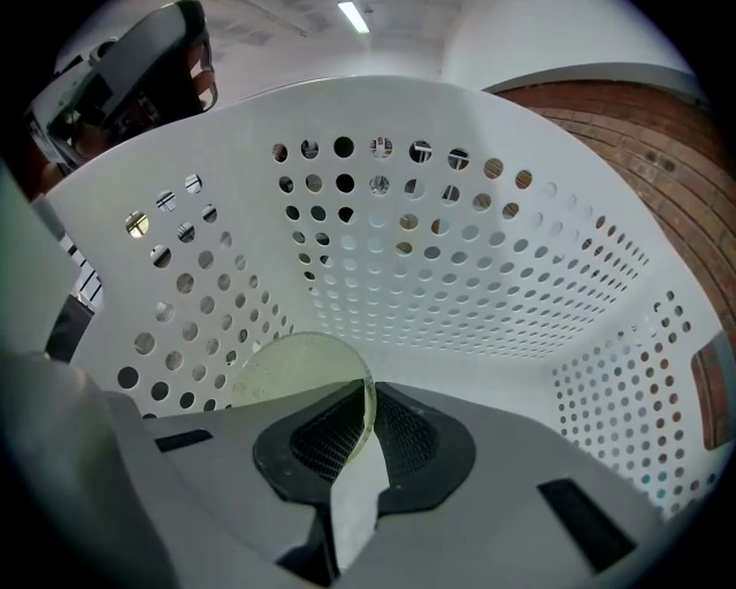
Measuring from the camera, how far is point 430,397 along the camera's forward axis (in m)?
0.08

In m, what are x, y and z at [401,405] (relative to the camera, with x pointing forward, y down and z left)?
(0.079, 0.054, -0.017)

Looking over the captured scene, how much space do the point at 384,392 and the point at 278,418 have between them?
57 mm

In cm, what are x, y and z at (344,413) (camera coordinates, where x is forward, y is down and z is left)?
(8.3, 6.1, 1.2)

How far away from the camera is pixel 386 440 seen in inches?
3.55

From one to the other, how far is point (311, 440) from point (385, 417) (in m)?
0.05

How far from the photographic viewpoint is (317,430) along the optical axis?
0.216ft

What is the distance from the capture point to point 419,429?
0.07 meters

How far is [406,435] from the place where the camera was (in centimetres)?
7.4

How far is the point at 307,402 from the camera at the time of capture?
0.08 m

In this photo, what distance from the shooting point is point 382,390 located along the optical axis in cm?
9.4

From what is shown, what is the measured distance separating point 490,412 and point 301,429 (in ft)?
0.27

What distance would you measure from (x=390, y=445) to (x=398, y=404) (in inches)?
1.35

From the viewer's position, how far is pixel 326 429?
71 millimetres
